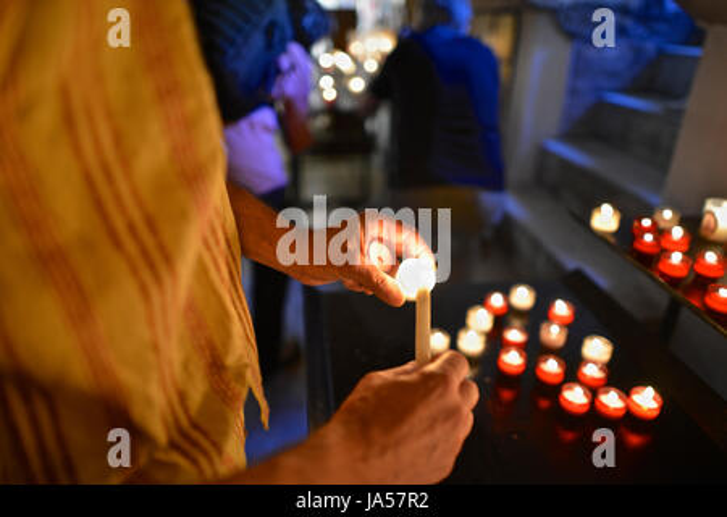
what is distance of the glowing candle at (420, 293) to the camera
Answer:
22.4in.
